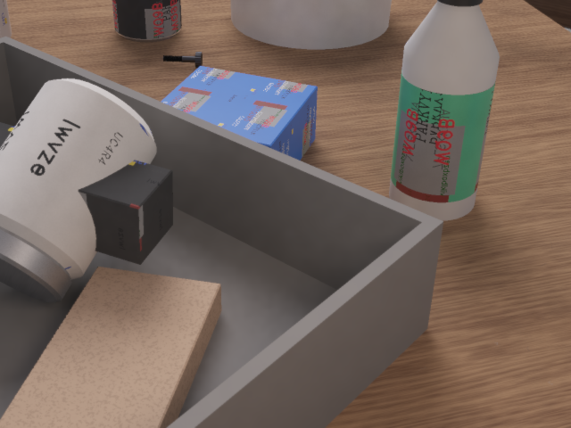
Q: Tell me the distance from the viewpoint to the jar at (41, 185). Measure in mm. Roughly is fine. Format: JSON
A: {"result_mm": 463}
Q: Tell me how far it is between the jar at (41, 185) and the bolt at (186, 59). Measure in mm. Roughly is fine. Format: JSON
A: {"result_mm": 353}
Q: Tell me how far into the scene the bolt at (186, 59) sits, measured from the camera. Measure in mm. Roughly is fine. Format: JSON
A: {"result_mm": 791}
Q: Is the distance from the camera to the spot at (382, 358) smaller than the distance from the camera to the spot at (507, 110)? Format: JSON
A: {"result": true}
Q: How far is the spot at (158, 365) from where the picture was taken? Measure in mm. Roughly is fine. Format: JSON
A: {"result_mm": 436}
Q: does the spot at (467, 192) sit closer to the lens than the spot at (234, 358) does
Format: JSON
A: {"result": false}
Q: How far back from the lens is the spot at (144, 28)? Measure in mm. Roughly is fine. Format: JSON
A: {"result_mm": 831}
